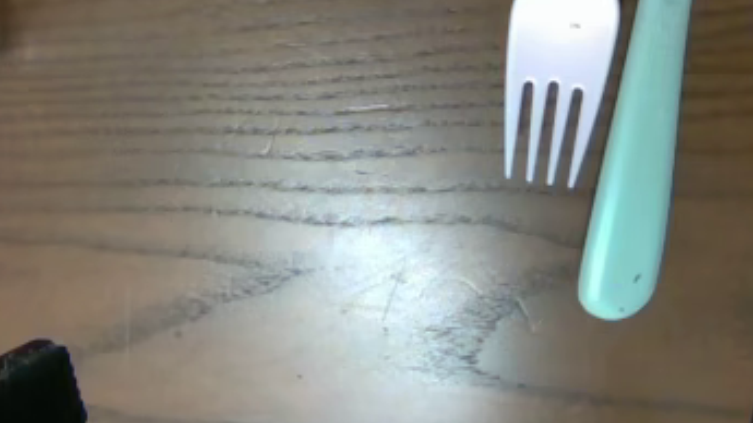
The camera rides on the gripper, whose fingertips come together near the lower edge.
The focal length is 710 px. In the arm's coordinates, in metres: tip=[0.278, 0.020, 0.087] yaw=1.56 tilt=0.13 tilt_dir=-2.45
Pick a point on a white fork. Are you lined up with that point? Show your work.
White fork: at (566, 14)
Where the gripper would land: (438, 158)
Error right in the picture ≈ 0.030 m
Error up in the picture ≈ 0.039 m
Picture right, in the arm's axes = (cos(yaw), sin(yaw)) = (cos(1.56), sin(1.56)) = (0.011, 1.000)
Picture up, in the arm's axes = (-sin(yaw), cos(yaw)) = (-1.000, 0.011)
Move = error right × picture right + error up × picture up = 0.030 × (0.011, 1.000) + 0.039 × (-1.000, 0.011) = (-0.039, 0.030) m
Goal = tip + move = (0.278, 0.020) + (-0.039, 0.030) = (0.239, 0.050) m
Length of the move = √((-0.039)² + 0.030²) = 0.049 m
Lined up (within 0.02 m)? 0.049 ≥ 0.02, so no
